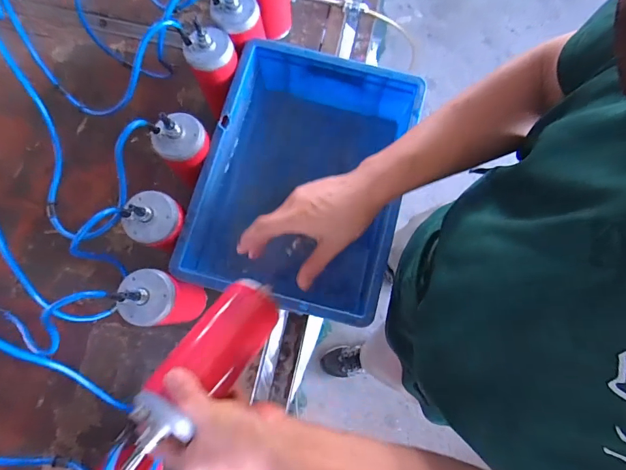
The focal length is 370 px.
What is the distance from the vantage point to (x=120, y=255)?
67.7 centimetres

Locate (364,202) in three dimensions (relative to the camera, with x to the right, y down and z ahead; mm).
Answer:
(58, -36, 414)

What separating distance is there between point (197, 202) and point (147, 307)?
0.166 m

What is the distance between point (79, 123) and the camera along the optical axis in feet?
2.330

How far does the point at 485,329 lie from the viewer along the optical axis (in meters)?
0.296

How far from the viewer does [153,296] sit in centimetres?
49.5

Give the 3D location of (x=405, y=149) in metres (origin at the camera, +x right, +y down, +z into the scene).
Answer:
(0.105, -0.096, 0.422)

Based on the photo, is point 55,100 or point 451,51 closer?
point 55,100

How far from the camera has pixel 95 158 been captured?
2.300ft

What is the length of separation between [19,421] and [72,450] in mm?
99

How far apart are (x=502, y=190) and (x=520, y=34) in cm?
170.8

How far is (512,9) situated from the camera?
1648mm

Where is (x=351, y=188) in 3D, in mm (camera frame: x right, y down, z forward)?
(43, -52, 417)

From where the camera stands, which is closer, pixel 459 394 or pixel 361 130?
pixel 459 394

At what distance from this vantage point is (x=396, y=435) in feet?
4.238

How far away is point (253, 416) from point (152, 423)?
99 mm

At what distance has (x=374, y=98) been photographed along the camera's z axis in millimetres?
655

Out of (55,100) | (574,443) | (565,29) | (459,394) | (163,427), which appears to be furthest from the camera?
(565,29)

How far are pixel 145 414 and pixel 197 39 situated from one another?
0.503m

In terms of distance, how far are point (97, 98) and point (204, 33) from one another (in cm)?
31.9

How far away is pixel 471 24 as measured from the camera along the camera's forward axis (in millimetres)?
1650

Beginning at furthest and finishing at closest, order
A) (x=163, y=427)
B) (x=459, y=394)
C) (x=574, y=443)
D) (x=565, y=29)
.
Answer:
(x=565, y=29) > (x=163, y=427) > (x=459, y=394) > (x=574, y=443)

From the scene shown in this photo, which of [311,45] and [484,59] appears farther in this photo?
[484,59]
